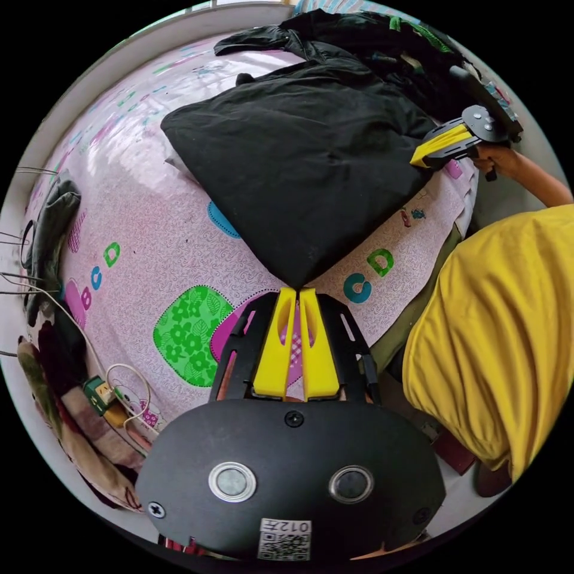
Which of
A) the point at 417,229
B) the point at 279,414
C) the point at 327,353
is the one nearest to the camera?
the point at 279,414

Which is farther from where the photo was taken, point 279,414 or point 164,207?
point 164,207

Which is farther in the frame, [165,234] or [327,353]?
[165,234]

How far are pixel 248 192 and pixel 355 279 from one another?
175mm

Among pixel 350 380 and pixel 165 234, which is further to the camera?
pixel 165 234

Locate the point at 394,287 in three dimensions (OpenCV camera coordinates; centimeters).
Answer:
(15.8, -0.6, 22.4)

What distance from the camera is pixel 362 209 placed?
0.17 meters

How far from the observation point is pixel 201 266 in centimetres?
19.6

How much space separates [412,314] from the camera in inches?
9.16

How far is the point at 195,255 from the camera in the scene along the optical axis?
0.20m

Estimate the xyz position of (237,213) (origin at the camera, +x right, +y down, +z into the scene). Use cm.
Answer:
(-6.0, -8.8, 17.3)

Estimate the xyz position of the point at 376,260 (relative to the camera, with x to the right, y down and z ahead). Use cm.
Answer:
(12.4, -4.4, 22.1)

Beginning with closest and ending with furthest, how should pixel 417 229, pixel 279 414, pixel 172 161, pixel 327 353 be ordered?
pixel 279 414 < pixel 327 353 < pixel 172 161 < pixel 417 229

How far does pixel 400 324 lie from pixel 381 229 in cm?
14.9

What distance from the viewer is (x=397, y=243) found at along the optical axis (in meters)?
0.23

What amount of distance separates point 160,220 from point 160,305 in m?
0.12

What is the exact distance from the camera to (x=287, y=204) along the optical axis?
0.563 ft

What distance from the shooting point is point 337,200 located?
17.1cm

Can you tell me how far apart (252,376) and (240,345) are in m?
0.02

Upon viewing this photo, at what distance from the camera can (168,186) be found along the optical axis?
0.606 feet

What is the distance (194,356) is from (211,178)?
23.3cm

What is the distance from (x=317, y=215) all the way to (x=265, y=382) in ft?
0.54

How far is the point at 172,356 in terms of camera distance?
190mm
